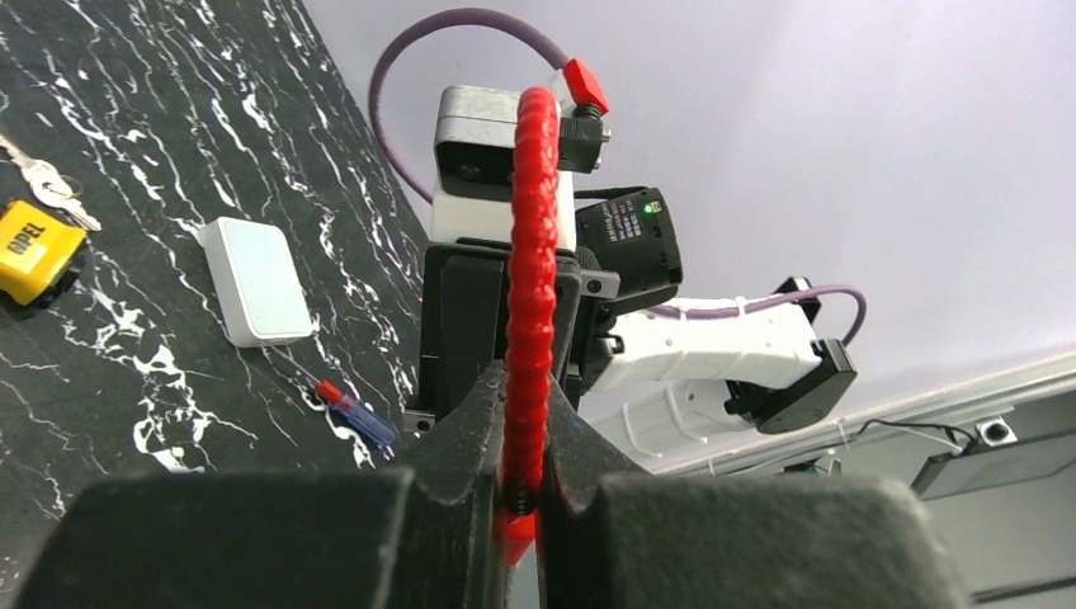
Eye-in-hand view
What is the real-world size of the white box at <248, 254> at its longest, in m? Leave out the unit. 0.108
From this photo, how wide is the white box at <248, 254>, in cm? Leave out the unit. 6.9
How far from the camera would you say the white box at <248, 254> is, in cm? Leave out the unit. 44.2
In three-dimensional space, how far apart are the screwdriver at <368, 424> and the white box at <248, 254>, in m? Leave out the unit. 0.188
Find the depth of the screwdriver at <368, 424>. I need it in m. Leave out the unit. 0.520
